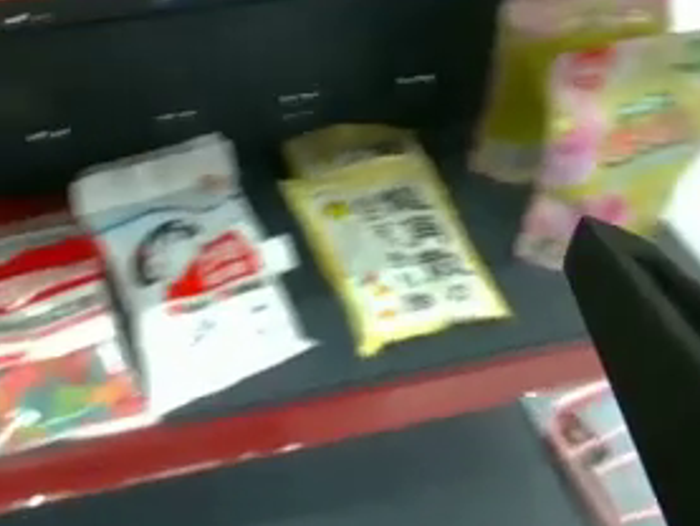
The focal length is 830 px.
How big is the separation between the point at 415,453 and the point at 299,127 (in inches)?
18.18

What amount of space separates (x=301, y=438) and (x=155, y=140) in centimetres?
31.6

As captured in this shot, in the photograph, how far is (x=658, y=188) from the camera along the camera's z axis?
29.25 inches

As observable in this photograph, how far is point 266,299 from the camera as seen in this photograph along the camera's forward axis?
0.661 meters

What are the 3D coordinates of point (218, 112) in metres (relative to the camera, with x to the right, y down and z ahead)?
(-0.125, -0.142, 0.775)

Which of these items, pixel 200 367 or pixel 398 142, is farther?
pixel 398 142

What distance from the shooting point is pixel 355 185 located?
2.516 ft

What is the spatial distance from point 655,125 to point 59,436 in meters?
0.520

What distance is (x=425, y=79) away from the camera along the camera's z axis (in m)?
0.844

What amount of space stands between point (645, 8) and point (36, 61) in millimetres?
527

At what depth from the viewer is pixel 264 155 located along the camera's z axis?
81.4 cm

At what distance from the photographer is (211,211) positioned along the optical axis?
689 mm

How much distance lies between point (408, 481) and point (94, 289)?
1.840 ft

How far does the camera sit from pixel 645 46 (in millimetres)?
696

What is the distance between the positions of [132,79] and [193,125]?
3.21 inches

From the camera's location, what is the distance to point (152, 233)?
661 millimetres

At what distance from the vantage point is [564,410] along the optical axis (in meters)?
1.126

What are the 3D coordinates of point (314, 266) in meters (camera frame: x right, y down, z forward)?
(-0.033, 0.004, 0.720)

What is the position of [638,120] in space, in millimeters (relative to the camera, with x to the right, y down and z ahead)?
(218, -110, 697)

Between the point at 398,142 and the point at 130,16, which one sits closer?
the point at 130,16
